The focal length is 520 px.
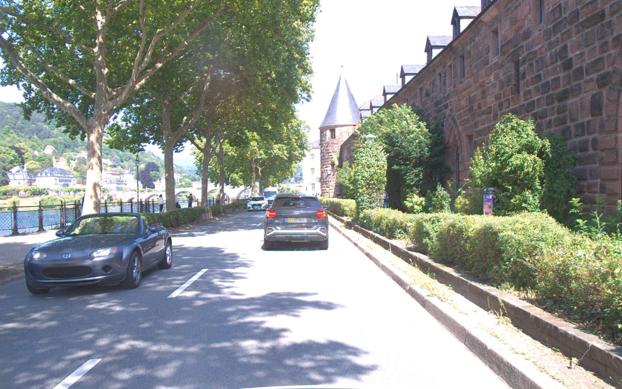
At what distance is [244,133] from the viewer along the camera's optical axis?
64.3 meters

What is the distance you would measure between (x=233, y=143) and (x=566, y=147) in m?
51.9

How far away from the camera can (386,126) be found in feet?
104

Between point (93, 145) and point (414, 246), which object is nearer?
point (414, 246)

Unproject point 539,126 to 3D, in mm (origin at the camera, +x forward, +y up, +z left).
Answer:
(18683, 2205, -7973)

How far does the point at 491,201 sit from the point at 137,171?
2219 centimetres

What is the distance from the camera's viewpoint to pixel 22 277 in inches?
410

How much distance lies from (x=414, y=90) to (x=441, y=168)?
914 centimetres

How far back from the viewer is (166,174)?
34.8m

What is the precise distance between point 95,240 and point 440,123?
24709 mm

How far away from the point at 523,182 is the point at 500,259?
11279 millimetres

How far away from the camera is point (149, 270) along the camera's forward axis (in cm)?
944

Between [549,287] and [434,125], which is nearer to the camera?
[549,287]

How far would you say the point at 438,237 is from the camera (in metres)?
10.1

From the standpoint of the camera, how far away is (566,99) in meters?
16.9

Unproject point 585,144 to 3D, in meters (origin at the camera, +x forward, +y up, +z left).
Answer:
(15.71, 1.33, -8.10)

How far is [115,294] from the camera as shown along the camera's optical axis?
8216mm

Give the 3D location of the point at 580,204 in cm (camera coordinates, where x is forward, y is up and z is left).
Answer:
(1622, -37, -819)

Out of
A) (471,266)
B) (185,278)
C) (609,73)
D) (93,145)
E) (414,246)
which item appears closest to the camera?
(471,266)

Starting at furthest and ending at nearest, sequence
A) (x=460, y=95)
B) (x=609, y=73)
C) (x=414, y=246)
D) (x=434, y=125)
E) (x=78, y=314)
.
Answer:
(x=434, y=125)
(x=460, y=95)
(x=609, y=73)
(x=414, y=246)
(x=78, y=314)

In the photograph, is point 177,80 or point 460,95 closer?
point 460,95

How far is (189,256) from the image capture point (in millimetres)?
13073

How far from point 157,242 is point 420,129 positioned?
71.3 ft
